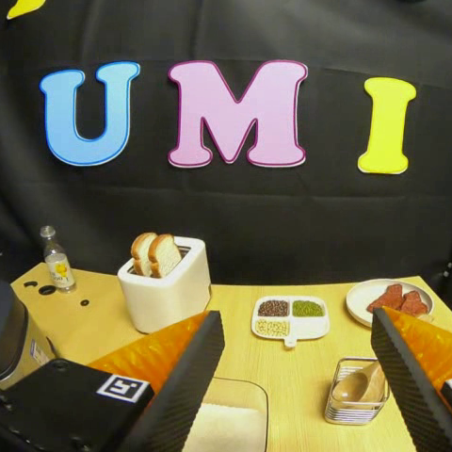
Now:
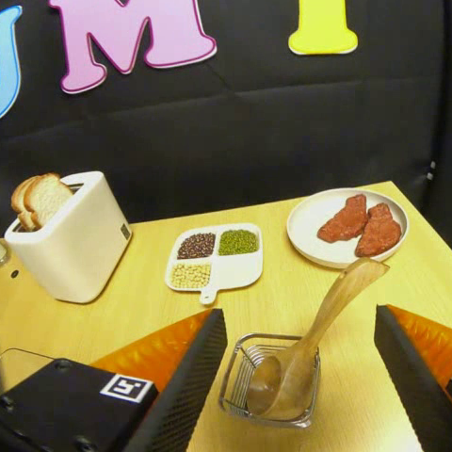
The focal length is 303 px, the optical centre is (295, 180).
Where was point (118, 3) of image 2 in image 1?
[232, 97]
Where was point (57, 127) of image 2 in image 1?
[154, 190]
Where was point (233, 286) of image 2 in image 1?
[307, 338]
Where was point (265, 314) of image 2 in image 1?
[332, 358]
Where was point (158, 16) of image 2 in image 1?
[264, 120]
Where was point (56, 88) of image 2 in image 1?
[162, 157]
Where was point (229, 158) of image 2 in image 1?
[296, 245]
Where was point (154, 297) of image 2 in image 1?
[240, 340]
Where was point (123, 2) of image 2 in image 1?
[237, 98]
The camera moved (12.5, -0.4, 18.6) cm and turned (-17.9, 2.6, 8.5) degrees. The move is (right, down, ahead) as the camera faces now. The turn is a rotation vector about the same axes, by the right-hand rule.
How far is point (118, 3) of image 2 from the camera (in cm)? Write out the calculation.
In image 1: (232, 97)
Lens distortion: too large to triangulate
Depth by eye ≈ 44.2 cm
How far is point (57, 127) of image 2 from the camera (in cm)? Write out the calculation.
In image 1: (154, 190)
Lens distortion: too large to triangulate
Depth by eye ≈ 51.8 cm
